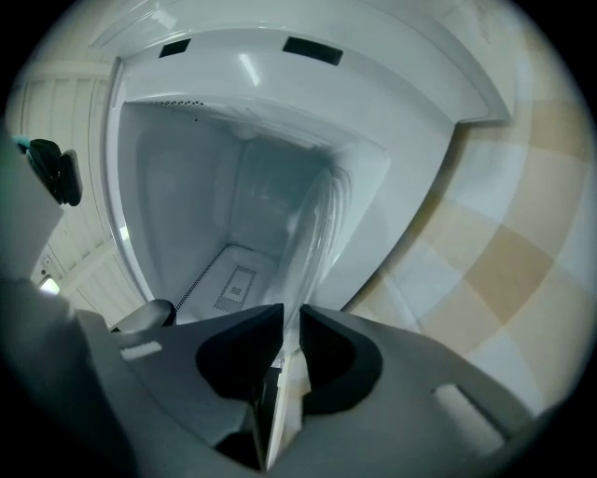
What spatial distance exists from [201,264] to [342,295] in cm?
28.8

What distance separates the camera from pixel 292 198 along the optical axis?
319 mm

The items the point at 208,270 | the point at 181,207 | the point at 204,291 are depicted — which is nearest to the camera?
the point at 181,207

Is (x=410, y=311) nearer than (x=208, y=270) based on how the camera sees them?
Yes

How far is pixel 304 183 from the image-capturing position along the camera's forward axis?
29.8 cm

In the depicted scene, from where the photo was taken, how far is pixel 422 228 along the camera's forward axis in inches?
2.91

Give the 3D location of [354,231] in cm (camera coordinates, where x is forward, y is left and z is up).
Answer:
(7.2, -3.1, 0.2)

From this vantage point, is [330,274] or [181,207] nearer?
[330,274]

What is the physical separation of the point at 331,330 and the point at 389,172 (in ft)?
0.28

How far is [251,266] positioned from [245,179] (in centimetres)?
21.8

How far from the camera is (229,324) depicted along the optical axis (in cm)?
6.4

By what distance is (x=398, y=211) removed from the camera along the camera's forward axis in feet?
0.21

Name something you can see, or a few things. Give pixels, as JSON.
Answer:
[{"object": "clear glass turntable plate", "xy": [313, 232]}, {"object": "checked cloth", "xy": [504, 242]}]

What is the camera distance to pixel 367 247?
75 millimetres

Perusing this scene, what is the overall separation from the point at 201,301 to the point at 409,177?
0.32 meters

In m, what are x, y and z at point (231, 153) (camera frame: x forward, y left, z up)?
(0.245, 0.127, 0.164)

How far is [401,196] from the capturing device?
6.0cm

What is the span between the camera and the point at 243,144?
0.25 m
